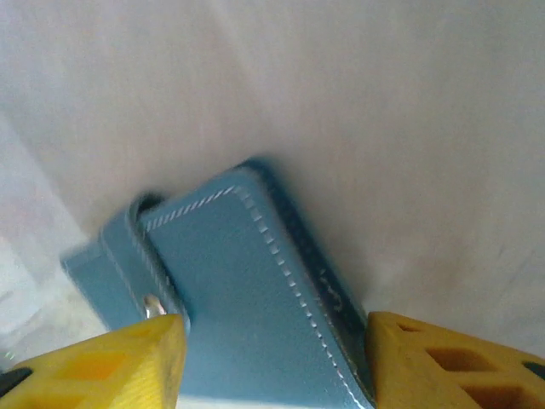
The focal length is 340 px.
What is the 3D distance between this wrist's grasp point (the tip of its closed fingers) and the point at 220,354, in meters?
0.021

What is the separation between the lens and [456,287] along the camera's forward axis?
0.080 meters

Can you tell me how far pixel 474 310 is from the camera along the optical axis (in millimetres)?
80

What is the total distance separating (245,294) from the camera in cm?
8.5

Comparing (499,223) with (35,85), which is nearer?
(499,223)

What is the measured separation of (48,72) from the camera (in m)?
0.114

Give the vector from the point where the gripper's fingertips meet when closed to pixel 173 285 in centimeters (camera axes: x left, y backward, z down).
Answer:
(2.9, -0.4, -1.2)

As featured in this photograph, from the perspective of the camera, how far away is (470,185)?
0.069m

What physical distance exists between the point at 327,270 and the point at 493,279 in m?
0.037

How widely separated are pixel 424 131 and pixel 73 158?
0.123 metres

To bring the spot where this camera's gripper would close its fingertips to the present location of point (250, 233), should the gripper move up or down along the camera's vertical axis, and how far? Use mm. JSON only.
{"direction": "up", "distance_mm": 29}

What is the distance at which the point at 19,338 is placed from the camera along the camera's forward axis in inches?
10.07

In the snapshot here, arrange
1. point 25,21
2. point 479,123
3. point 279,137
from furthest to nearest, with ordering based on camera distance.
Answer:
point 25,21, point 279,137, point 479,123

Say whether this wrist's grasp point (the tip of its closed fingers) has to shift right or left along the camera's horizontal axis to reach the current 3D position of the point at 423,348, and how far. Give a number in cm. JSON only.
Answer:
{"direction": "right", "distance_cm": 3.1}

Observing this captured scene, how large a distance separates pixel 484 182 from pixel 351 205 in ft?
0.094

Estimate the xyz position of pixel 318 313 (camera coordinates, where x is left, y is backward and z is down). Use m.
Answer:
(-0.012, -0.079, 0.026)

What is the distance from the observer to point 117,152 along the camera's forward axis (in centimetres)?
11.5

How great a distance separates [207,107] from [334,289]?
58mm

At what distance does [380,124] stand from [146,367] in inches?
2.78

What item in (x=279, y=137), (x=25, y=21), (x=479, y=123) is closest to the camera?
(x=479, y=123)

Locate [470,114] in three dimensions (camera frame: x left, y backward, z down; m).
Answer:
(-0.039, -0.064, -0.018)

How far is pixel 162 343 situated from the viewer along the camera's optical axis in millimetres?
77

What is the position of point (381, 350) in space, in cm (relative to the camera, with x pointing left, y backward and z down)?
(-2.7, -8.0, 3.5)

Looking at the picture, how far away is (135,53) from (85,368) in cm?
8.1

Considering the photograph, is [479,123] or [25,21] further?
[25,21]

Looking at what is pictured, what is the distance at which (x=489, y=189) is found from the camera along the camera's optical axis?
68mm

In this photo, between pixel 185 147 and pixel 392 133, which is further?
pixel 185 147
